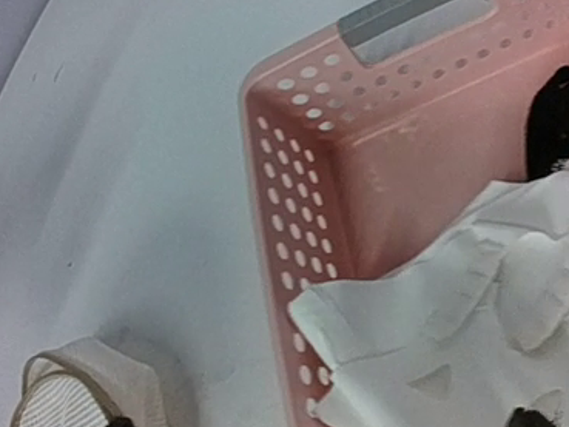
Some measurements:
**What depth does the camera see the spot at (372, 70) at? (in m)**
0.281 m

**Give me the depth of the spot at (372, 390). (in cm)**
20.0 cm

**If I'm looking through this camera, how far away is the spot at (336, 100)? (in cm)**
29.9 cm

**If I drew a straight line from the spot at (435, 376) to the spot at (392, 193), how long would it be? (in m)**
0.134 m

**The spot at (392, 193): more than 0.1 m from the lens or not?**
yep

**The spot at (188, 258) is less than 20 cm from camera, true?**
nope

